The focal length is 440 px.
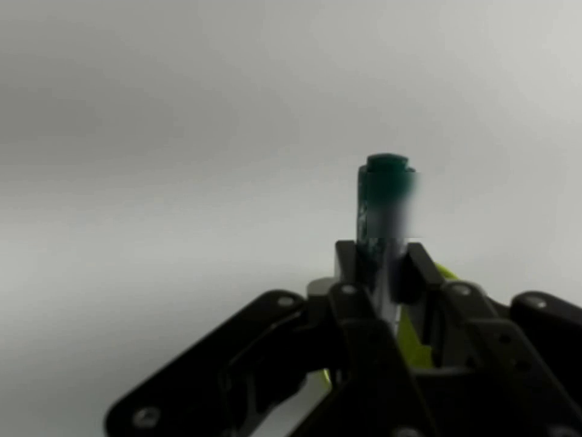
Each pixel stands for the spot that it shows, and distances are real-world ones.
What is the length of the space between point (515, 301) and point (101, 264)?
0.266 metres

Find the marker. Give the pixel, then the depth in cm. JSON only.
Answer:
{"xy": [387, 188], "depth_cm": 14.5}

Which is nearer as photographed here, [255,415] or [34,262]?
[255,415]

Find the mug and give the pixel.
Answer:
(416, 347)

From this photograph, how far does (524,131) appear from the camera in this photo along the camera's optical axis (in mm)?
332

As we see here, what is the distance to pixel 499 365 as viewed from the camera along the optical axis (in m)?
0.089

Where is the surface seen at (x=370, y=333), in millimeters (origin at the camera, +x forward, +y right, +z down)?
(100, 18, 26)

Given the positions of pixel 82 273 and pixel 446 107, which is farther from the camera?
pixel 446 107

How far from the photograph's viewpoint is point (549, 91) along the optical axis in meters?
0.339

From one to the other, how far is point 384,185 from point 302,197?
17.5 cm

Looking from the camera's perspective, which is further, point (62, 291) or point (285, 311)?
point (62, 291)

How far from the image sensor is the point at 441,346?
128 mm

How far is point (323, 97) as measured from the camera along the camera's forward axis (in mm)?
332

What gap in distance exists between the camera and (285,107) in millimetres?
330

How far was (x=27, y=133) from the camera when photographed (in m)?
0.320

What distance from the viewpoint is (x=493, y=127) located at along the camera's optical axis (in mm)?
332

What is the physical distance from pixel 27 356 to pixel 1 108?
0.571 feet

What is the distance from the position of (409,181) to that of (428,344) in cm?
5.3

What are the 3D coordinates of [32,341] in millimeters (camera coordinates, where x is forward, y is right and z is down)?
(296, -169, 81)
